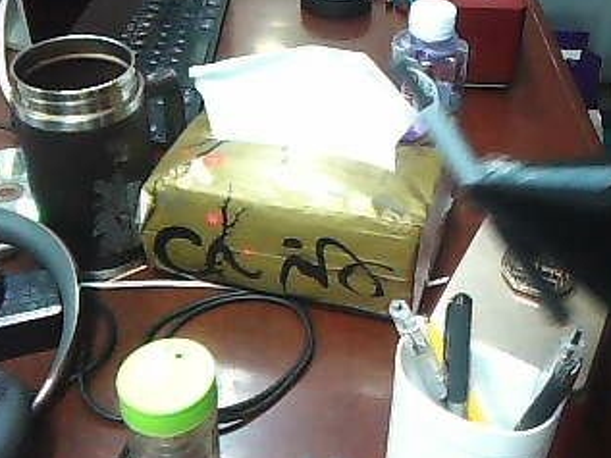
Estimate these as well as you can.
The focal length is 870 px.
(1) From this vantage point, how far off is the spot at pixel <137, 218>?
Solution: About 24.5 inches.
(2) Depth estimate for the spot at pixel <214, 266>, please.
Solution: About 24.6 inches.
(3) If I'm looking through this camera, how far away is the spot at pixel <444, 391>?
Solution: About 18.3 inches.
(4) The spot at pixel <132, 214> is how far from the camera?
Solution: About 24.7 inches.
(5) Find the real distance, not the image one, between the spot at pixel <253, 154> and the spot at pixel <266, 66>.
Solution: About 2.6 inches.
